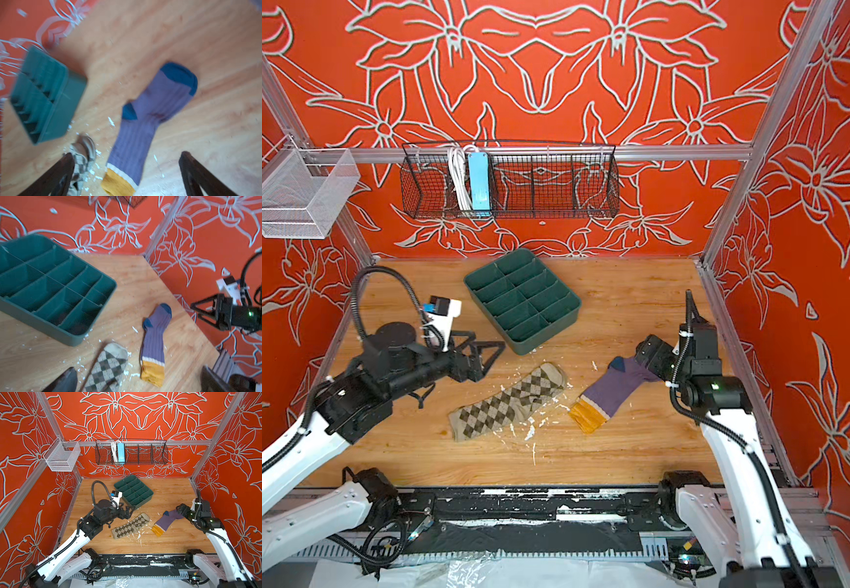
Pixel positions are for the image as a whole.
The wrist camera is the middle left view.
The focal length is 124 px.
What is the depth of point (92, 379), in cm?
30.9
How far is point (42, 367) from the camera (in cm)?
28.7
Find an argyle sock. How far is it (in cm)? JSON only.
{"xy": [105, 378], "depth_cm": 32.5}
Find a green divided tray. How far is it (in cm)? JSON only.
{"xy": [33, 318], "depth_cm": 27.1}
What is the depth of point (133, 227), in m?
0.674
